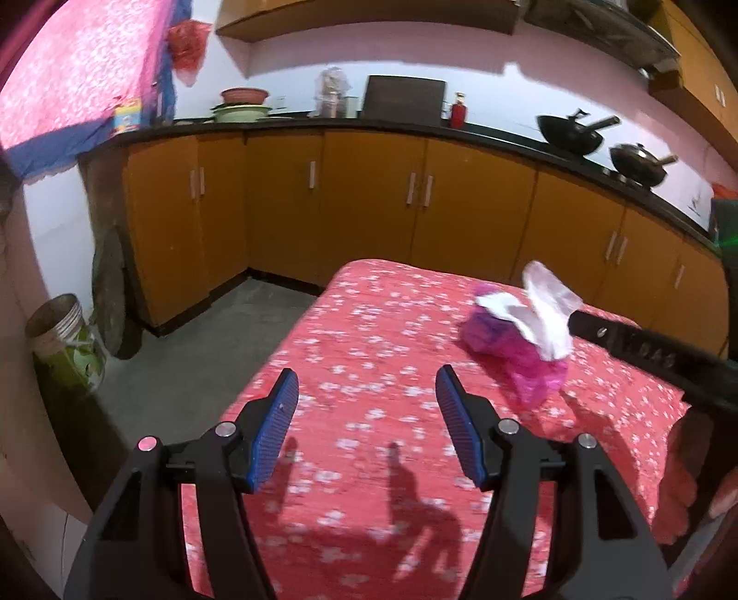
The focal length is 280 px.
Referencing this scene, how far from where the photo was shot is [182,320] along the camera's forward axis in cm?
100.4

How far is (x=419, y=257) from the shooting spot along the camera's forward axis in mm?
1028

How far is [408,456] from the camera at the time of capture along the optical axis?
171mm

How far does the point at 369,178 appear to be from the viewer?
37.26 inches

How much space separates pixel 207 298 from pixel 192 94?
3.964 feet

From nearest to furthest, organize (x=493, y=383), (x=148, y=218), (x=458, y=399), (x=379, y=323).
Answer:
(x=458, y=399) < (x=493, y=383) < (x=379, y=323) < (x=148, y=218)

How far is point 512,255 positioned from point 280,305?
3.200 ft

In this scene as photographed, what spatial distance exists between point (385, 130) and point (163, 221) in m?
0.834

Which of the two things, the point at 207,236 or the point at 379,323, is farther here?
the point at 207,236

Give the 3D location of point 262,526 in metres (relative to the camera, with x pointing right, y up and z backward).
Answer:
(-0.061, -0.129, -0.115)

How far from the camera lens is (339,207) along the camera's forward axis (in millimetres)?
1038

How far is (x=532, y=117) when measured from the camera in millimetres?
1042

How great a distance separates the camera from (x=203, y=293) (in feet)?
3.519

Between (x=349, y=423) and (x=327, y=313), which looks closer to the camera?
(x=349, y=423)

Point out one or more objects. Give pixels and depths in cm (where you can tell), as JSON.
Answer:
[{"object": "pink bag", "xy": [512, 351], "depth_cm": 22.7}, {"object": "dark counter", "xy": [415, 127], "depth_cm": 80.6}, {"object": "red flowered cloth", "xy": [369, 333], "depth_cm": 28.5}, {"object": "red bottle", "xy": [458, 111], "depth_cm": 110.9}, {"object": "clear plastic scrap", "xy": [549, 282]}, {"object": "jar", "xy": [69, 342]}]

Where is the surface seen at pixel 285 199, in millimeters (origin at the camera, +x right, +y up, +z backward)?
(-346, 417, -1094)

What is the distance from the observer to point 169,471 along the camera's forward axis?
58 millimetres
